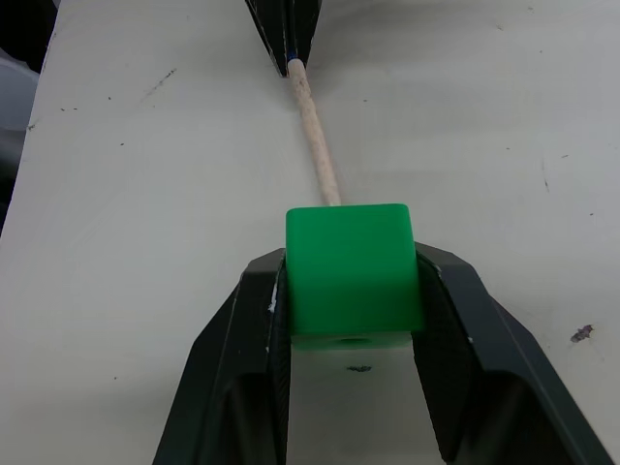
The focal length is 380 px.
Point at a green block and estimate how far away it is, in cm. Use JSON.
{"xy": [352, 265], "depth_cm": 8.0}
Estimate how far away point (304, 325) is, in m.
0.076
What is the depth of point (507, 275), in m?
0.100
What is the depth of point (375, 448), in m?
0.074
